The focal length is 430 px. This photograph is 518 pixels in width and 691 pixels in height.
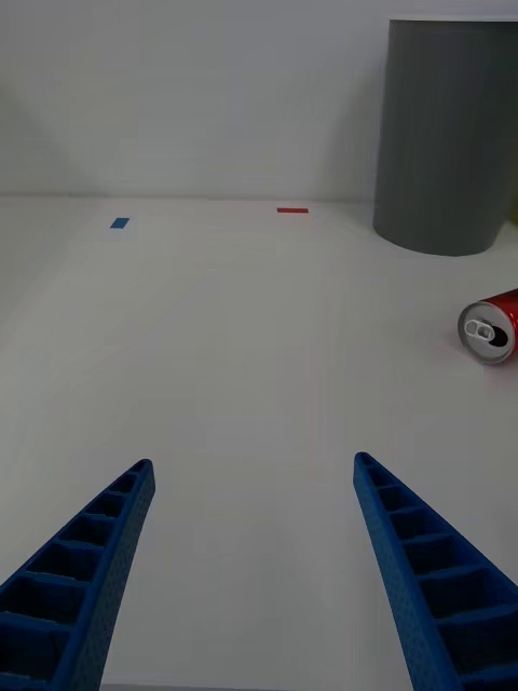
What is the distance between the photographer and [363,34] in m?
0.527

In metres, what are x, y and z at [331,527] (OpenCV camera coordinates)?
(0.042, 0.102, 0.240)

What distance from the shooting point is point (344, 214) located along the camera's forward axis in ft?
2.015

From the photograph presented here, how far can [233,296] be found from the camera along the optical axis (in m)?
0.432

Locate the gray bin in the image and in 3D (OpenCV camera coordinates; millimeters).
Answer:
(445, 135), at (193, -218, 432)

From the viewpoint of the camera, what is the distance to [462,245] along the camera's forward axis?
50.4 centimetres

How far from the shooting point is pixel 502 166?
443 mm

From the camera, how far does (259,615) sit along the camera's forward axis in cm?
20.4

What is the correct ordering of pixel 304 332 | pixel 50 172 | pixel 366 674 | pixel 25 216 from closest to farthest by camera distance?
pixel 366 674 < pixel 304 332 < pixel 25 216 < pixel 50 172

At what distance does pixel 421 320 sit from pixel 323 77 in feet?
1.217

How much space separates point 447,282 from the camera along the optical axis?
46.4cm

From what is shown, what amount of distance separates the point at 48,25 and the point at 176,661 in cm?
68.4

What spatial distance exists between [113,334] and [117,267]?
5.14 inches

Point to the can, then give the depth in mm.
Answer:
[490,327], 341 mm

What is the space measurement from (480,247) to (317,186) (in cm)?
25.3

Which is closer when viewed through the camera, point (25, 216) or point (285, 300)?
point (285, 300)

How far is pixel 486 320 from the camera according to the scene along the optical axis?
343mm

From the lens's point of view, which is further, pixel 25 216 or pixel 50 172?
pixel 50 172

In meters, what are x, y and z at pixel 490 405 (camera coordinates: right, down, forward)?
(0.176, 0.043, 0.318)
